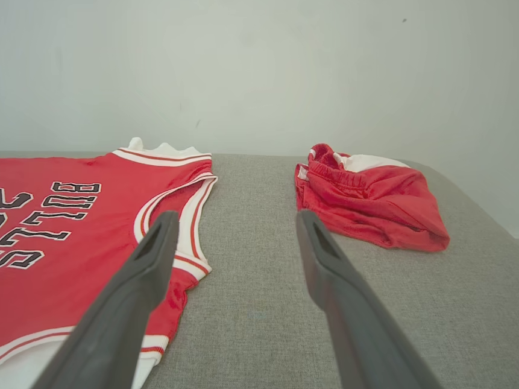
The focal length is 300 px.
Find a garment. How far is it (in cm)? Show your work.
Location: (366, 193)
Opposite edges: (295, 180), (440, 216)
Apparent size = sqrt((440 - 295)^2 + (216 - 180)^2) = 149 px
Actual size ≈ 16.2 cm
Depth = focal length * actual size / apparent size = 300 * 16.2 / 149 = 32.6 cm
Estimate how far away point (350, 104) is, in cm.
58.3
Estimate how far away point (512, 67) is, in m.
0.534
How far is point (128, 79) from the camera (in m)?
0.577
